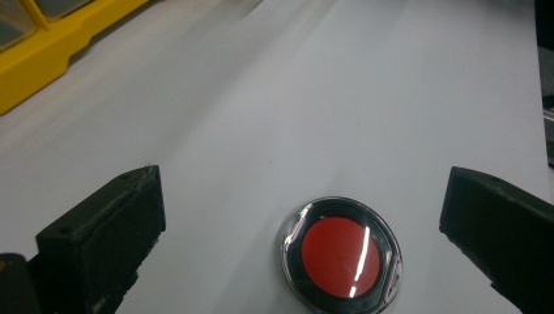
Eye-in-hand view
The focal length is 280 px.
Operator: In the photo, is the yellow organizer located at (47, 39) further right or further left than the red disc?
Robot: left
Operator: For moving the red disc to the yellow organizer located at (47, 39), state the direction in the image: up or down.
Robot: up
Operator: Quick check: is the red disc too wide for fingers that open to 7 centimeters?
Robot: no
